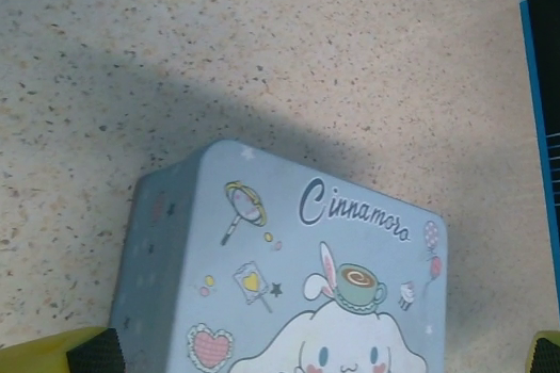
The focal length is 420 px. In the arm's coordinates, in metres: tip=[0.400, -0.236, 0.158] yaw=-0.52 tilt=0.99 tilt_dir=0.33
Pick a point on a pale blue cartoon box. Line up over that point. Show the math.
Pale blue cartoon box: pixel (278, 311)
Where the gripper would land: (181, 327)
Gap right in the image ≈ 0.042 m
Gap up in the image ≈ 0.003 m
Image right, in the arm's axes = (cos(yaw), sin(yaw)) = (cos(-0.52), sin(-0.52)) = (0.868, -0.497)
Image up, in the arm's axes = (-sin(yaw), cos(yaw)) = (0.497, 0.868)
Move = gap right × image right + gap up × image up = 0.042 × (0.868, -0.497) + 0.003 × (0.497, 0.868) = (0.038, -0.018) m
New position = tip + move = (0.400, -0.236) + (0.038, -0.018) = (0.438, -0.254) m
Length of the move = √(0.038² + (-0.018)²) = 0.042 m
Lined up before moving (within 0.02 m)? 0.042 ≥ 0.02, so no
